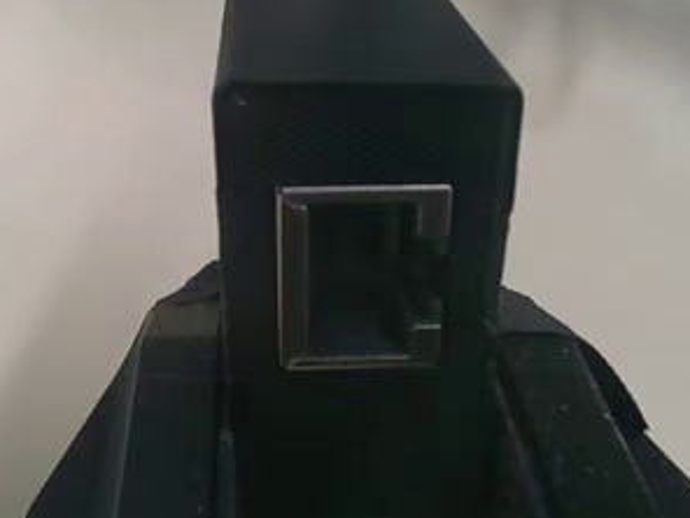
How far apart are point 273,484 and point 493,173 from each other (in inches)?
1.15

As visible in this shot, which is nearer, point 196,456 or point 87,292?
point 196,456

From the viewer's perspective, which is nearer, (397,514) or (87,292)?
(397,514)

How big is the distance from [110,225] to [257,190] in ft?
0.447

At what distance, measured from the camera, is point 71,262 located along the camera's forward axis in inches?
7.24

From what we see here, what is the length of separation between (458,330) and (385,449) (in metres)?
0.011

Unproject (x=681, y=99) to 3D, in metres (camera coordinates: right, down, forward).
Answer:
(0.107, -0.052, 0.304)

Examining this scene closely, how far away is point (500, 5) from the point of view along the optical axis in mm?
305

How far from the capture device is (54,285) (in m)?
0.179

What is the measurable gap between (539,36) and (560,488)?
256 mm

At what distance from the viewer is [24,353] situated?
0.167m

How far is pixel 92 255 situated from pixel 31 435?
0.044m

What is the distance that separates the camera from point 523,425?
0.231ft

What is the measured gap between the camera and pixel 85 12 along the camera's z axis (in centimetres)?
23.7

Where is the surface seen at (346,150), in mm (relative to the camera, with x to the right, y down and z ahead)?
(0, -8, 64)

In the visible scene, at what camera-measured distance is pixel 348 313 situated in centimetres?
6.8

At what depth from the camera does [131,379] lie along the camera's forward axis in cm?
7.4

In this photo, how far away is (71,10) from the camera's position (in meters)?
0.235

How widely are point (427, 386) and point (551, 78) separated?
23.3 cm

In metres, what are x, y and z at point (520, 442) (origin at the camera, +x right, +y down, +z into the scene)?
(0.013, 0.013, 0.069)
